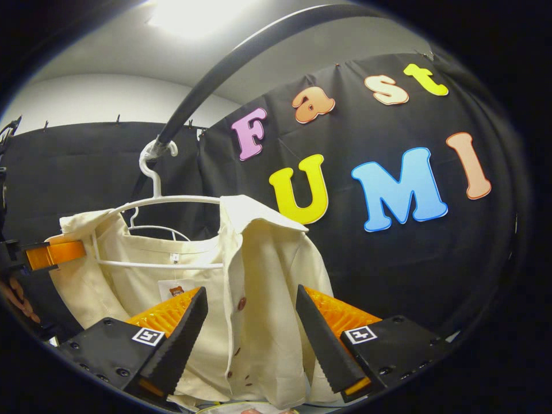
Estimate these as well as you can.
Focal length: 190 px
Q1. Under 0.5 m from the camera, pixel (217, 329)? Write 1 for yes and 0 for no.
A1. 1

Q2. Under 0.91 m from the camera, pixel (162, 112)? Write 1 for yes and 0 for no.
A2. 0

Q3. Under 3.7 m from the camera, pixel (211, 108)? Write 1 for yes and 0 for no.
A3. 1

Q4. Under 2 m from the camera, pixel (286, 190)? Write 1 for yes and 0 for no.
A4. 1

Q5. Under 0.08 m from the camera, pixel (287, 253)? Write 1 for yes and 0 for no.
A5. 0

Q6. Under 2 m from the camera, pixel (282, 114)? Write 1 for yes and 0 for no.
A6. 1

